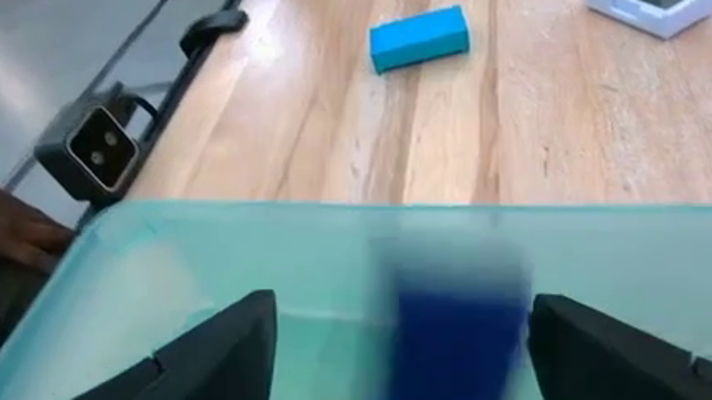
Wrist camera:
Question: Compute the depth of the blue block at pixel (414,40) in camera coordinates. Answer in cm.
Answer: Estimated at 33.6 cm.

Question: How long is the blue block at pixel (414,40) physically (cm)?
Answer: Best guess, 6.0 cm.

